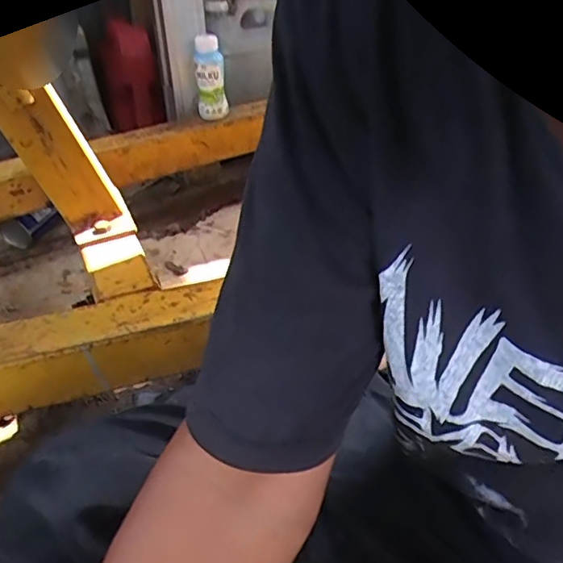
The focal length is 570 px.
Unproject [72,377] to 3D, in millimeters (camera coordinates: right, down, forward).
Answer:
(-211, 96, 575)

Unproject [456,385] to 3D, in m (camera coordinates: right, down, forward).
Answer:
(0.085, 0.051, 0.279)

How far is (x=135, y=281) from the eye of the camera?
0.643 m

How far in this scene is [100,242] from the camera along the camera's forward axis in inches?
27.22

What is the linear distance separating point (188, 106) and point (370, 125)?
2.750 ft

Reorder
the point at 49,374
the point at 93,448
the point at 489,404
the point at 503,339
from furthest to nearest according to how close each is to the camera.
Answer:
the point at 49,374, the point at 93,448, the point at 489,404, the point at 503,339

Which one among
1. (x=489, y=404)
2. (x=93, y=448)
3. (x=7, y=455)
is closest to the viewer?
(x=489, y=404)

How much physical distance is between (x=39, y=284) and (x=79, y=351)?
0.401 metres

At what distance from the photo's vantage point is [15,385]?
558 mm

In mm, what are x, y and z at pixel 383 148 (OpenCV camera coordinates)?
(41, -53, 230)

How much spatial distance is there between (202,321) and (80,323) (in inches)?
4.91

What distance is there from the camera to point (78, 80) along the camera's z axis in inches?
38.39

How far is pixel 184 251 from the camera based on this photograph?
0.978 metres

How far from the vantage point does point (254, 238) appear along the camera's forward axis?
27.8cm

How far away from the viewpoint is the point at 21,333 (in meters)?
0.572

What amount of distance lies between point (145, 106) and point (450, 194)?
3.024 feet

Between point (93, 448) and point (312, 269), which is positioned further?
point (93, 448)

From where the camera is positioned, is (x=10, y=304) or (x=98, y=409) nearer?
(x=98, y=409)

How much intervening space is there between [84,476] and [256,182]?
0.232 meters

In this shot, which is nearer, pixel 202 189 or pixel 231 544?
pixel 231 544

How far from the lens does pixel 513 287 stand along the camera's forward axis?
23.6cm

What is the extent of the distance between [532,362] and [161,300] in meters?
0.441

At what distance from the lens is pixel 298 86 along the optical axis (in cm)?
24.4
